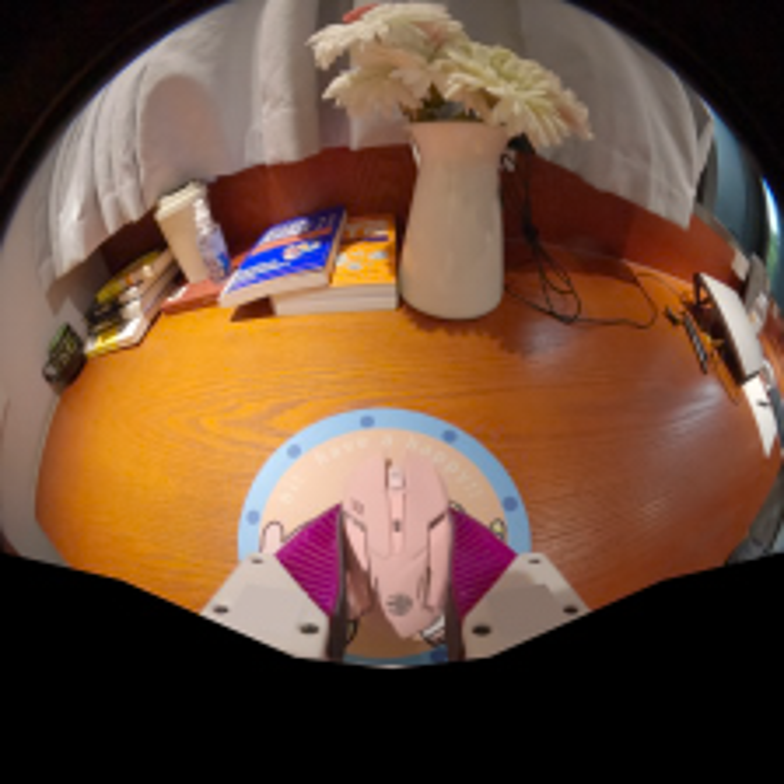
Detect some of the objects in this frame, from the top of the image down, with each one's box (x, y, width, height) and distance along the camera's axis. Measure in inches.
white vase: [399, 122, 109, 196]; 10.8 in
black cable: [504, 136, 154, 193]; 15.5 in
white paper cup: [154, 182, 56, 102]; 11.2 in
blue book: [217, 206, 129, 102]; 13.3 in
orange book: [273, 214, 126, 101]; 13.1 in
round blue mouse pad: [238, 410, 294, 255]; 8.9 in

